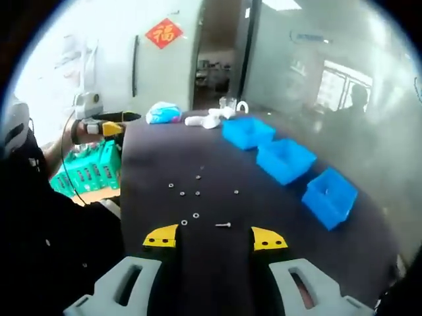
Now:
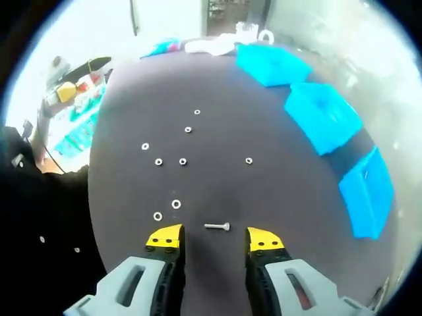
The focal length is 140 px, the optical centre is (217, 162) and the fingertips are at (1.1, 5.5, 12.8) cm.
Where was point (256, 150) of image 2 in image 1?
[241, 186]
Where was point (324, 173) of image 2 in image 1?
[288, 196]
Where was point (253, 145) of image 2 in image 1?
[238, 184]
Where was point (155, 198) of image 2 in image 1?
[180, 213]
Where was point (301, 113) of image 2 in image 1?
[267, 163]
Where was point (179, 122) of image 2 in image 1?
[189, 172]
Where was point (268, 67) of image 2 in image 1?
[244, 136]
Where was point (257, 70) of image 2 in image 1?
[237, 138]
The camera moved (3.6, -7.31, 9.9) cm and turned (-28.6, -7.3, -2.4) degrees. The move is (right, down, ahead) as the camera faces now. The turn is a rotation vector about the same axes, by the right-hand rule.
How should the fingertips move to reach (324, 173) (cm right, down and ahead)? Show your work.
In image 1: (288, 196)
Lens distortion: too large to triangulate
Depth ≈ 15.9 cm
Right of the camera ≈ 15.3 cm
Down from the camera ≈ 1.6 cm
Offset = (right, down, depth) - fingertips = (15.3, 1.6, 15.9) - (1.1, 5.5, 12.8) = (14.2, -3.9, 3.1) cm
Between the fingers? no
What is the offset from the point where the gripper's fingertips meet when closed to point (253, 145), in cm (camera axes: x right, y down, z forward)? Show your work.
In image 1: (238, 184)
Lens distortion: small
Without the rotation = (238, 184) rotated by (28.6, 7.3, 2.4) degrees = (259, 113)
Parallax in y = 113 - 145 = -32 px
Pixels from centre = 113 - 162 = -49 px
Depth = (focal length × move down - pixels from centre × move ahead) / parallax = (140 × (-7.31) - (-49) × 9.9) / (-32) = (-1023.4 - (-485.1)) / (-32) = -538.3 / (-32) = 16.8 cm
Right of the camera = (x - centre x) × depth / focal length = (253 - 217) × 16.8 / 140 = 4.3 cm
Down from the camera = (y - centre y) × depth / focal length = (145 - 162) × 16.8 / 140 = -2.0 cm
Offset = (right, down, depth) - fingertips = (4.3, -2.0, 16.8) - (1.1, 5.5, 12.8) = (3.2, -7.5, 4.0) cm
Between the fingers? no
